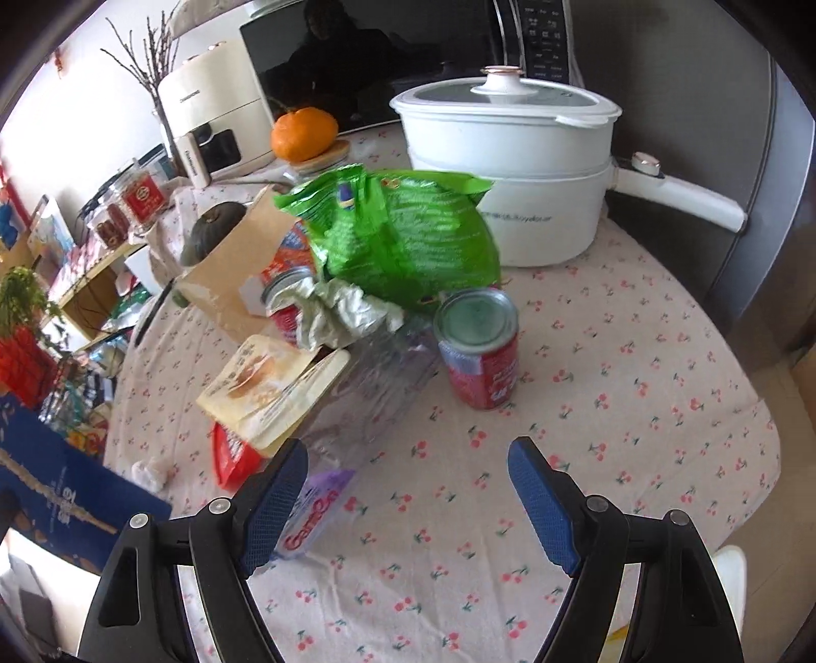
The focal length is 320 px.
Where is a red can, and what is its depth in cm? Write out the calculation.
Pixel: (477, 323)
Edge pixels: (440, 349), (517, 349)
Size in pixels = 517 - 440 = 77 px
Real size ≈ 4.7 cm
Depth = focal length * real size / size in pixels = 320 * 4.7 / 77 = 19.5 cm
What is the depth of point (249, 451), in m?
0.184
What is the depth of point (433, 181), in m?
0.135
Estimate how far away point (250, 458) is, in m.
0.185
